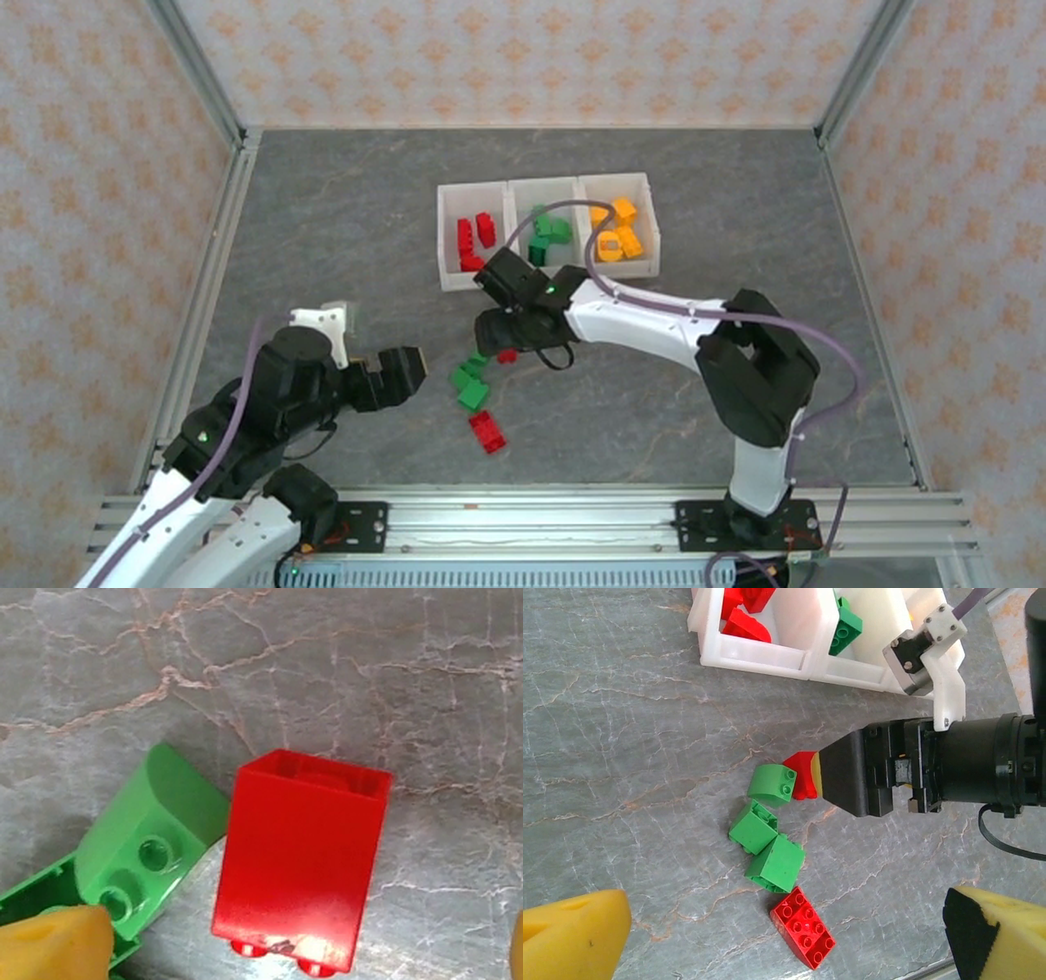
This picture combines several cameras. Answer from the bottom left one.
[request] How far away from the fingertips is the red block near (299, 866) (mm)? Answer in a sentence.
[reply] From the fingertips, the distance to the red block near (299, 866) comes to 20 millimeters.
